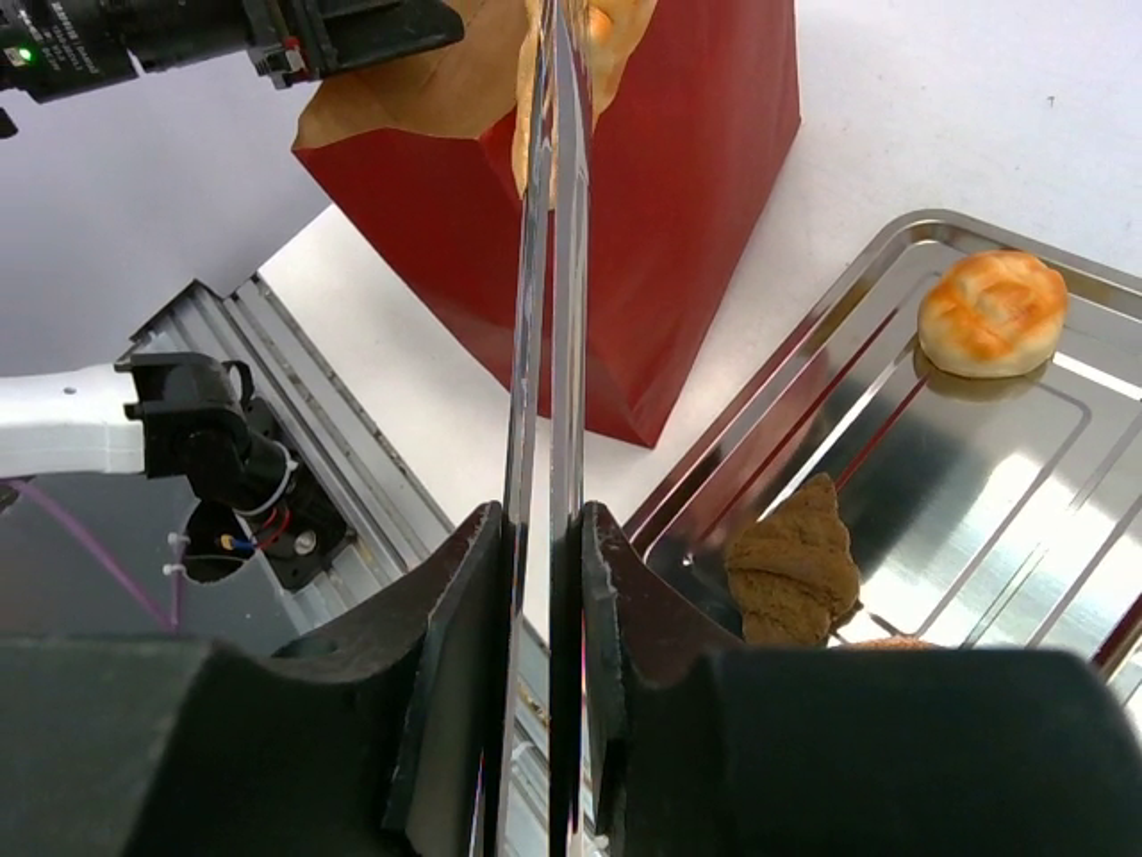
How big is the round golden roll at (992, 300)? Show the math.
True size ≈ 7.4 cm
Edges: (992, 252), (992, 377)
Size in pixels = 377 - 252 = 125 px
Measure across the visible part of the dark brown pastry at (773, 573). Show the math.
True size ≈ 6.7 cm
Edges: (729, 587), (847, 552)
Size in pixels = sqrt((847 - 729)^2 + (587 - 552)^2) = 123 px
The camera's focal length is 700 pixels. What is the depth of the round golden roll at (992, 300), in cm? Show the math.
Distance from the camera = focal length * true size / size in pixels = 700 * 7.4 / 125 = 41.4 cm
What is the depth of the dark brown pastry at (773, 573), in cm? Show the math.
Distance from the camera = focal length * true size / size in pixels = 700 * 6.7 / 123 = 38.1 cm
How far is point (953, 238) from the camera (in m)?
0.478
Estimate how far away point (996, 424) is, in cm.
41.9
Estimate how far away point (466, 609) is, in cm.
9.8
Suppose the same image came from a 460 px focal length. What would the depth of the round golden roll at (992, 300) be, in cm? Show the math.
Distance from the camera = focal length * true size / size in pixels = 460 * 7.4 / 125 = 27.2 cm
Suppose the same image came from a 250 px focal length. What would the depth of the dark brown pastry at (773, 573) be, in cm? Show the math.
Distance from the camera = focal length * true size / size in pixels = 250 * 6.7 / 123 = 13.6 cm
